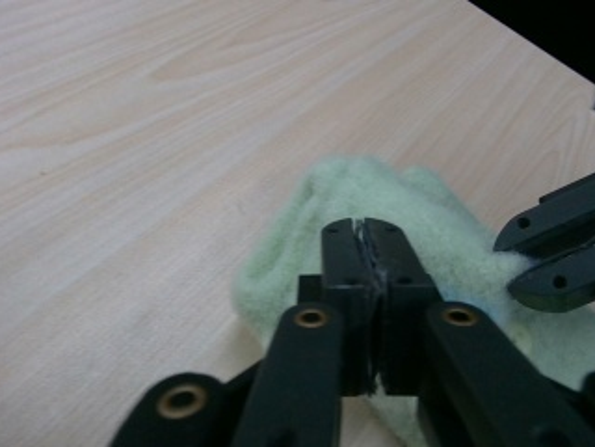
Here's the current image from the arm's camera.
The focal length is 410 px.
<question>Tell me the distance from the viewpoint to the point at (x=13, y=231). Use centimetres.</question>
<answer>~15.2 centimetres</answer>
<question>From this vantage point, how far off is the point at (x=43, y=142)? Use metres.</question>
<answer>~0.174 metres</answer>
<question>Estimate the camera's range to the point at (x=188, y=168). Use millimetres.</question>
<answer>~183 millimetres</answer>
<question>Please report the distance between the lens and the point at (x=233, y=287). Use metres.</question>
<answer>~0.155 metres</answer>
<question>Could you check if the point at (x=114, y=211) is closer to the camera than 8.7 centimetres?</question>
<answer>no</answer>
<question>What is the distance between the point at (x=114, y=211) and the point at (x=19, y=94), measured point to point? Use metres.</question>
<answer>~0.074 metres</answer>
